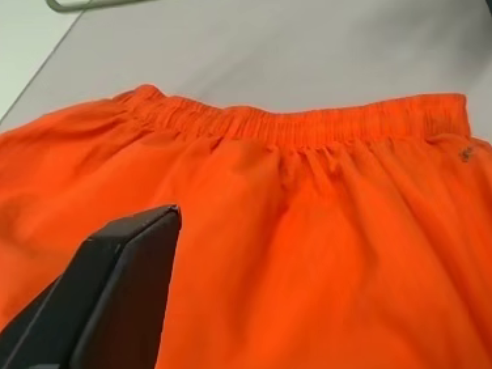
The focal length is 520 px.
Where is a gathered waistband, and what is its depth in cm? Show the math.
Position in the image: (436, 114)
Opposite edges: (134, 113), (467, 123)
Span in pixels = sqrt((467 - 134)^2 + (123 - 113)^2) = 333 px
True span: about 19.8 cm
Depth = focal length * true span / span in pixels = 520 * 19.8 / 333 = 30.9 cm
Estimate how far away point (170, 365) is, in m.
0.20
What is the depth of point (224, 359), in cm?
20.4
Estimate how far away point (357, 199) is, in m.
0.25
